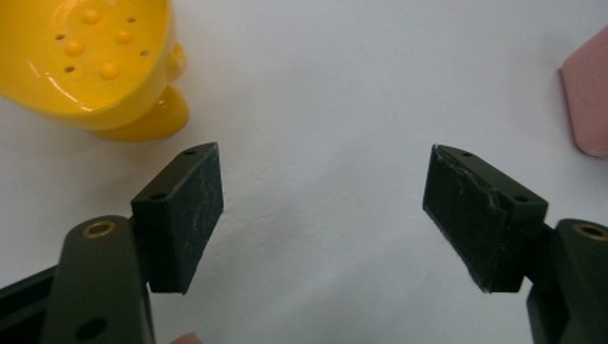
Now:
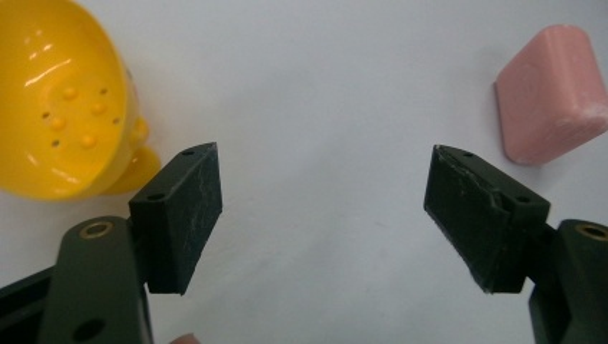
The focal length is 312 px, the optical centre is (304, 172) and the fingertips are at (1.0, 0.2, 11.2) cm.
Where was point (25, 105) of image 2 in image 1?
[36, 22]
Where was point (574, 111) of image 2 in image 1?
out of view
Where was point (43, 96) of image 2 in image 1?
[60, 16]
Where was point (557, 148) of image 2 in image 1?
out of view
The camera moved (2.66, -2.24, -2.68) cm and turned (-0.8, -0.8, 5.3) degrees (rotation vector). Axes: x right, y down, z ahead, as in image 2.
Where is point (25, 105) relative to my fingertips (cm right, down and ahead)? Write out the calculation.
Match in image 1: (36, 22)
Lens distortion: small
With the camera's turn undone = (36, 22) rotated by (0.8, 0.8, -5.3) degrees = (29, 44)
Shift in y = 44 - 105 = -61 px
Pixels from centre = 44 - 172 = -128 px
Depth = (focal length * move down - pixels from centre * move ahead) / shift = (312 * (-2.24) - (-128) * (-2.68)) / (-61) = (-698.88 - 343.04) / (-61) = -1041.92 / (-61) = 17.1 cm
Right of the camera: about -15.5 cm
Down from the camera: about -3.7 cm
Offset = (right, down, depth) - fingertips = (-15.5, -3.7, 17.1) - (1.0, 0.2, 11.2) = (-16.5, -3.9, 5.9) cm
Between the fingers? no
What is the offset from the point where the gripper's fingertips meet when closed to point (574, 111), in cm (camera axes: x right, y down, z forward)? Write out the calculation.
Match in image 1: out of view, so can't triangulate
Depth by eye: about 16.6 cm
Right of the camera = (x - centre x) * depth / focal length = (574 - 304) * 16.6 / 312 = 14.4 cm
Down from the camera = (y - centre y) * depth / focal length = (111 - 172) * 16.6 / 312 = -3.2 cm
Offset = (right, down, depth) - fingertips = (14.4, -3.2, 16.6) - (1.0, 0.2, 11.2) = (13.4, -3.4, 5.4) cm
Between the fingers? no
